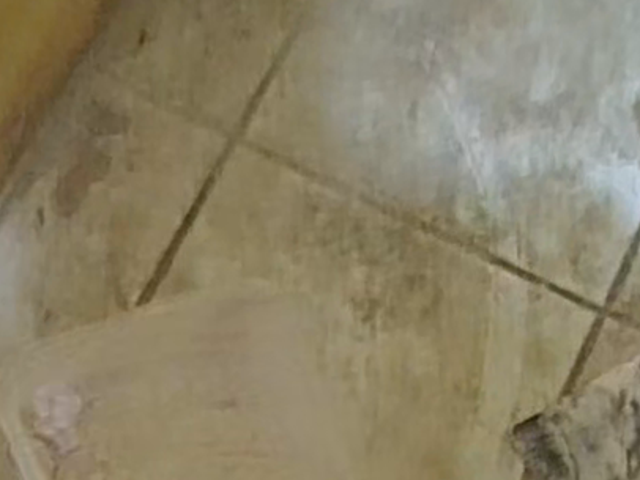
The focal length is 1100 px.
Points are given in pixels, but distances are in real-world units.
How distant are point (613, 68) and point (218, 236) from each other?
21.7 centimetres

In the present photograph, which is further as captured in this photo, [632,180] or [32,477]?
[632,180]

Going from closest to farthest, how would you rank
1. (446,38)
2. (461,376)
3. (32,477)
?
1. (32,477)
2. (461,376)
3. (446,38)

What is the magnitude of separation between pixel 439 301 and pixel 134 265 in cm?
14.8

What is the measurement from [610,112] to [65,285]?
0.28 m

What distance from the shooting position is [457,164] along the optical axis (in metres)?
0.55

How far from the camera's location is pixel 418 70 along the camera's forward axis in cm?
56.2

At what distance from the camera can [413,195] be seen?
541 millimetres

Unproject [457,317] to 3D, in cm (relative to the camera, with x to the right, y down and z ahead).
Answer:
(6.6, 3.7, 52.1)

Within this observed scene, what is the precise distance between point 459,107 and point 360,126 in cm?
5.1

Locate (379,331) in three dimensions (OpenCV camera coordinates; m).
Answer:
(0.028, 0.044, 0.521)

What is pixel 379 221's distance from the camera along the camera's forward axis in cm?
53.7

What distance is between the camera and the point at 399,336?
52.0cm

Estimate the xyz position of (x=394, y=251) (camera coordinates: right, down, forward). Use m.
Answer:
(0.036, 0.006, 0.532)

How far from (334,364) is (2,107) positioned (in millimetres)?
193

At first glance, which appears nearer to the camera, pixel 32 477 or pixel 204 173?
pixel 32 477

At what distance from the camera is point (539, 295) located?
524 millimetres

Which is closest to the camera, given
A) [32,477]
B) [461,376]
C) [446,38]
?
[32,477]

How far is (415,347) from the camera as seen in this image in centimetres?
51.8

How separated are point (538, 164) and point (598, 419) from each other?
0.13 metres

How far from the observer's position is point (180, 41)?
0.57 metres

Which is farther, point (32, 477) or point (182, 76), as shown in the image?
point (182, 76)

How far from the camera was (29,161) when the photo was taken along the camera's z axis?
55.1cm
